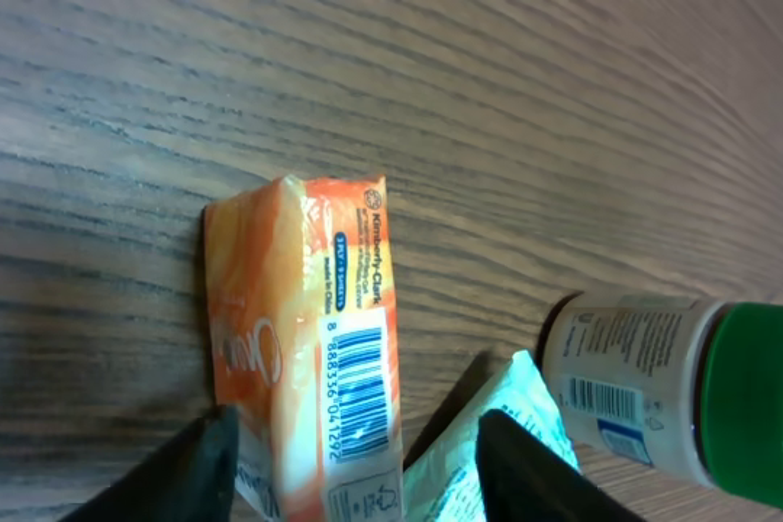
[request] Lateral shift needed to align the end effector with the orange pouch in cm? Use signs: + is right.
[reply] -1.0
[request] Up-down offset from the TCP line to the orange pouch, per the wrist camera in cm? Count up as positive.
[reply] 2.8
